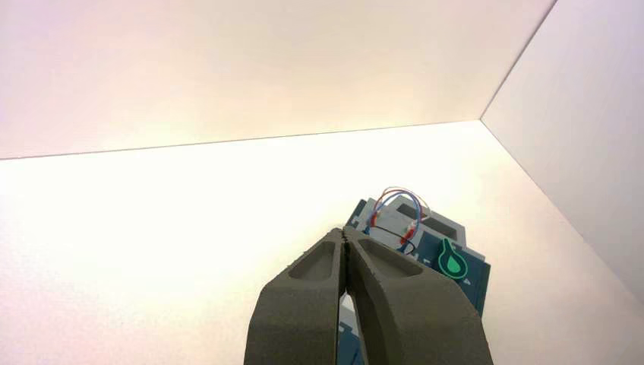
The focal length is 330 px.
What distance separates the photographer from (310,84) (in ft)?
1.98

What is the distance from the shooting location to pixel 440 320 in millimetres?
70

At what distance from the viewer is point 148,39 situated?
448 mm

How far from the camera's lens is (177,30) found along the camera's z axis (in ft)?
1.49

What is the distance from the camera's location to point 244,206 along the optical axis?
1.850 ft

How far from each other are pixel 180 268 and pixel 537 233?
0.68 m

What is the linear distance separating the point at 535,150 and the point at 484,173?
0.13 m

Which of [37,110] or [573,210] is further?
[573,210]

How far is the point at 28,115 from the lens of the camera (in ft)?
1.55

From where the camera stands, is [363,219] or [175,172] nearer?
[363,219]

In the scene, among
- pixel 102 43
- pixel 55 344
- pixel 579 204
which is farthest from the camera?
pixel 579 204

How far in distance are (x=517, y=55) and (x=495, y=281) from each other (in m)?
0.52

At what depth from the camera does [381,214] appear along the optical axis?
0.52m

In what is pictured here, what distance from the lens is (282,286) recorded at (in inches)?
3.30

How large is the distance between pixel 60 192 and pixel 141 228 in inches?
5.84

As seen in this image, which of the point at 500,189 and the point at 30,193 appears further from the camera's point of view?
the point at 500,189

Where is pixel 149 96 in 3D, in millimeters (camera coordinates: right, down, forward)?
(-269, -139, 513)

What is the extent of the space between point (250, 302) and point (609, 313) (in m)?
0.62

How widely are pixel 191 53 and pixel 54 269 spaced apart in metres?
0.35

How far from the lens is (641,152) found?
57.1cm

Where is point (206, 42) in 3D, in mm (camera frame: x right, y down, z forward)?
(-168, -210, 479)

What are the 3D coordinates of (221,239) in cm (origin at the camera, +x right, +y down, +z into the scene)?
(-15.6, 8.5, 51.6)

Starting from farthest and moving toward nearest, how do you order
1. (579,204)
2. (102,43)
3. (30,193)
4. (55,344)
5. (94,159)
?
(579,204), (94,159), (30,193), (102,43), (55,344)
